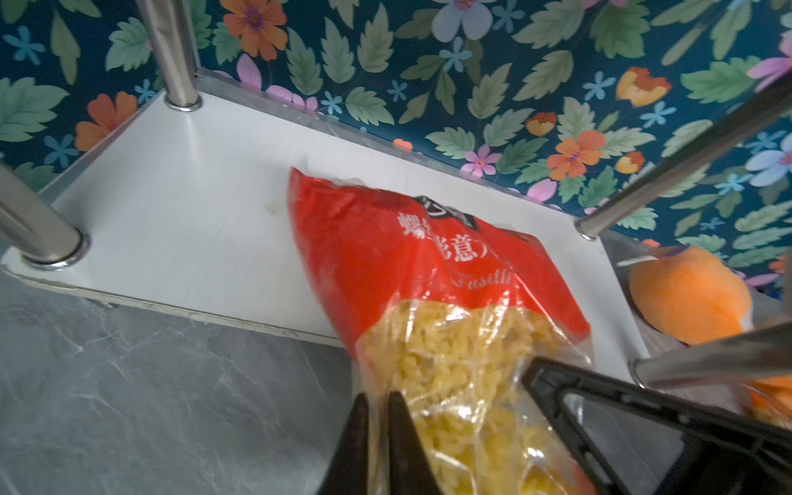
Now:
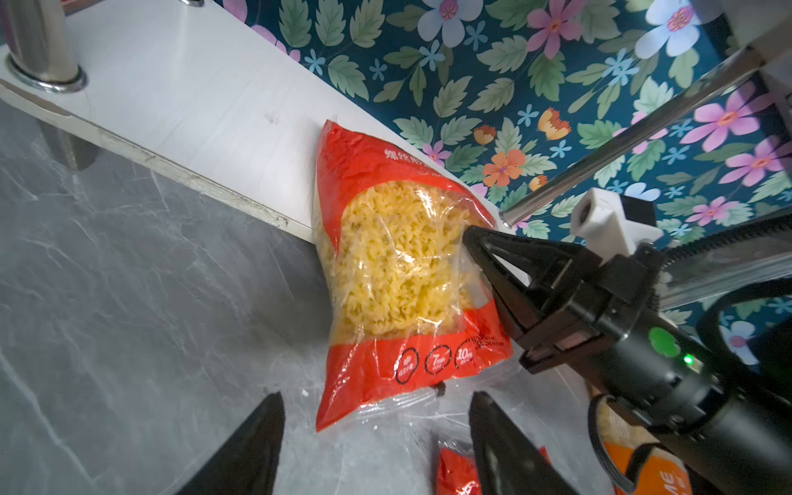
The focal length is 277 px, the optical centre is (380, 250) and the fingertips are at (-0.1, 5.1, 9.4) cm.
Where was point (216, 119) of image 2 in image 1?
[214, 234]
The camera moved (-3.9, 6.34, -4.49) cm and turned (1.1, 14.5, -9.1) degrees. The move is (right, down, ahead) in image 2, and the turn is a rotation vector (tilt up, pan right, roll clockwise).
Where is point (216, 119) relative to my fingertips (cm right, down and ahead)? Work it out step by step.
In image 1: (214, 234)
Lens distortion: small
With the camera's turn undone = (214, 234) rotated by (-1.1, -14.5, 9.1) degrees = (105, 198)
Disparity in x = 105 - 216 = -111 px
Pixels from centre = 105 - 380 = -275 px
Depth = (focal length * move right - pixels from centre * move ahead) / disparity = (277 * (-3.9) - (-275) * (-4.49)) / (-111) = (-1080.3 - 1234.75) / (-111) = -2315.05 / (-111) = 20.9 cm
Right of the camera ≈ -12.4 cm
Down from the camera ≈ -9.3 cm
From the fingertips = (right, down, depth) - fingertips = (-12.4, -9.3, 20.9) - (-0.1, 5.1, 9.4) = (-12.3, -14.4, 11.5) cm
Is that point where the fingertips would close? no
